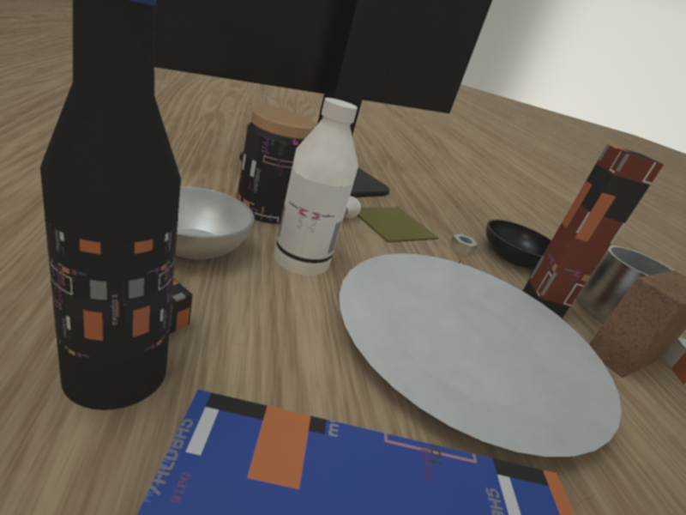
Tell me the distance between the plate located at (480, 354) and the jar located at (270, 160). (in inches) Number only.

11.7

how far is the nut located at (463, 245) from the tile located at (394, 224) in real life
(in inches) Number only.

3.9

Compute the norm of the vector from the spot at pixel (564, 396) to the spot at pixel (592, 151). (in inches) Number only.

89.5

